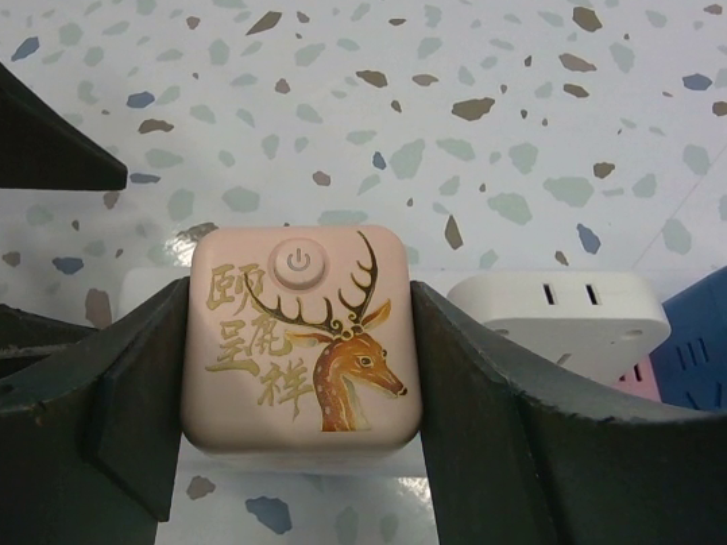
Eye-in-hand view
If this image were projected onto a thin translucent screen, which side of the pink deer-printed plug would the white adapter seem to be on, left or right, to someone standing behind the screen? Left.
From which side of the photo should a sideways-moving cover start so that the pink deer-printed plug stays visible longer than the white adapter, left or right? Right.
